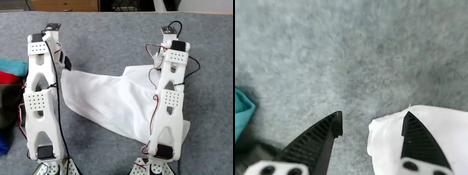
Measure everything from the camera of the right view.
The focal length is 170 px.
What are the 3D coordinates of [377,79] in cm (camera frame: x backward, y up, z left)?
(-12.7, 0.5, -2.3)

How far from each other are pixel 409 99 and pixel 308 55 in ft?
0.28

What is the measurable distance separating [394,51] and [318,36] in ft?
0.18

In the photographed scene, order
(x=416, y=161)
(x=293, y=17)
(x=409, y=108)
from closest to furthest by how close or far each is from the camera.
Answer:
(x=416, y=161) → (x=293, y=17) → (x=409, y=108)

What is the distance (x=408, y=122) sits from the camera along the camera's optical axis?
0.359 ft

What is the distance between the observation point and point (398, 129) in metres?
0.14

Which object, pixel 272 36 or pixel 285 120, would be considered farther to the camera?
pixel 285 120

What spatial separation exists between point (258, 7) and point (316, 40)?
0.143ft

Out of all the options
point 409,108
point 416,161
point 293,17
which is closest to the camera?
point 416,161

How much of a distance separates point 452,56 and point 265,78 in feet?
0.46

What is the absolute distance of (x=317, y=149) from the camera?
9.0 cm

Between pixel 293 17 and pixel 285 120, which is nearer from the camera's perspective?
pixel 293 17

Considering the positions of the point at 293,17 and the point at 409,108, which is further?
the point at 409,108

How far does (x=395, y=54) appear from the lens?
4.75 inches

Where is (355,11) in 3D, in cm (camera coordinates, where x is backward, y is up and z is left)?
(-11.1, 5.0, -0.5)

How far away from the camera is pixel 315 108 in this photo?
0.14m

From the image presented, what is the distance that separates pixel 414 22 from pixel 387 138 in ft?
0.31

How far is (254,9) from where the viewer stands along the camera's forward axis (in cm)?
11.3

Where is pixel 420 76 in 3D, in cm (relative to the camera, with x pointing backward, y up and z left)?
(-12.6, 0.8, -5.5)

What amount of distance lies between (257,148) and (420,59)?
155mm

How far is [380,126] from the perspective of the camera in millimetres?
141

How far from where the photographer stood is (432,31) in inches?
4.50

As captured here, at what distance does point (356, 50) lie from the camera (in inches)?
4.73
